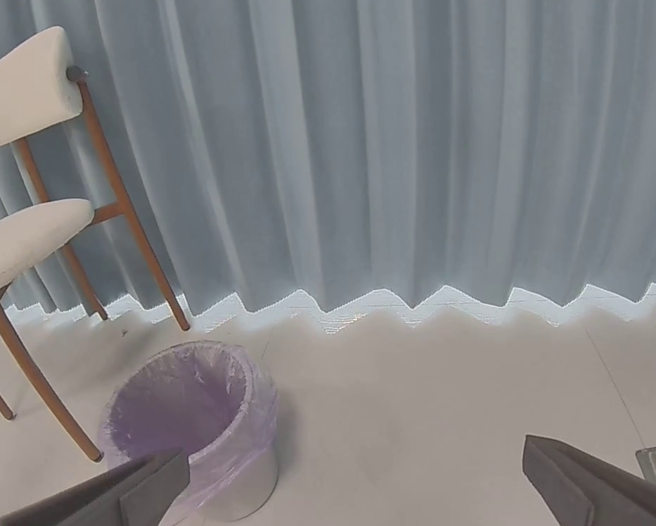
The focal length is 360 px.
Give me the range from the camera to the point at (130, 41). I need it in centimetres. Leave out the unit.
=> 64.7
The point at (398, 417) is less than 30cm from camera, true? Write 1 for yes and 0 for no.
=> 0
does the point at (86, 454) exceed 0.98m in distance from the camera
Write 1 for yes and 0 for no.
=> 0
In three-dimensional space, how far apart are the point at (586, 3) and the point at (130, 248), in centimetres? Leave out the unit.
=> 121.6
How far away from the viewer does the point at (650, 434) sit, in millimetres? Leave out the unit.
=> 493
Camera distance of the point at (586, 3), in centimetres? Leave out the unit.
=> 49.0
